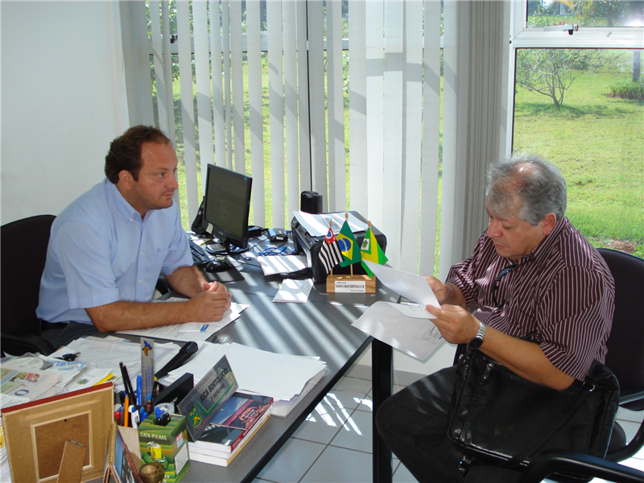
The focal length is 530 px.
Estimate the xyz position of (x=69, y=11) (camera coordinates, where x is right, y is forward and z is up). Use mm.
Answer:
(-1465, 3092, 1334)

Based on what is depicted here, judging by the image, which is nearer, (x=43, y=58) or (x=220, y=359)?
(x=220, y=359)

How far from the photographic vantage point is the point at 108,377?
4.36ft

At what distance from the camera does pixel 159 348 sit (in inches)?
61.6

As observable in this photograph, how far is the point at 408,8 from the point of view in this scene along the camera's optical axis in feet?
8.54

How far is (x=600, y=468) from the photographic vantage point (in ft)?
3.90

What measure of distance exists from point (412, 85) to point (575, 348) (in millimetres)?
1670

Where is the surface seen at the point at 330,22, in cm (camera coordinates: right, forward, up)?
(4, 279, 115)

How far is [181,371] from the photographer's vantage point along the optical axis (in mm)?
1422

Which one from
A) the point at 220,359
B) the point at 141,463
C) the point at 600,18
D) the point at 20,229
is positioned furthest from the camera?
the point at 600,18

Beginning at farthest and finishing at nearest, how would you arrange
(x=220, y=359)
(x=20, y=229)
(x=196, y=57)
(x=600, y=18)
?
1. (x=196, y=57)
2. (x=600, y=18)
3. (x=20, y=229)
4. (x=220, y=359)

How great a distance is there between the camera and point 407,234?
2.85 meters

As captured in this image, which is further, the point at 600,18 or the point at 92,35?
the point at 92,35

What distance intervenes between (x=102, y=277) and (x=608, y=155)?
237 centimetres

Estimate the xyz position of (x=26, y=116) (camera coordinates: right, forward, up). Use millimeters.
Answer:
(-1555, 2809, 660)

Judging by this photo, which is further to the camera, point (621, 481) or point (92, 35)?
point (92, 35)

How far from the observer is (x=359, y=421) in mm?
2635

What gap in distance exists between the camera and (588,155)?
8.72 ft

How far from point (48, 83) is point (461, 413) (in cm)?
275

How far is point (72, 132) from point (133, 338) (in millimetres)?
1917

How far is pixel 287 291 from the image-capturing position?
82.2 inches

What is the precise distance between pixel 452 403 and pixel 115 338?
3.45 ft

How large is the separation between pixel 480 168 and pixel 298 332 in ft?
4.67
